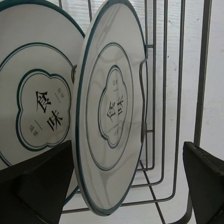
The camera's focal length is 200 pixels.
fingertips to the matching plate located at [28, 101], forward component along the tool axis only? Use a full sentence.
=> The along-axis distance from the fingertips to the matching plate located at [28, 101] works out to 3.2 cm.
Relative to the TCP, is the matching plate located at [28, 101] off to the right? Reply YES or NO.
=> NO.
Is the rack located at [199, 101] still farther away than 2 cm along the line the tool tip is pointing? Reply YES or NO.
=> YES.
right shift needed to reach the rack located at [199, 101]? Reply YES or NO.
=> YES.
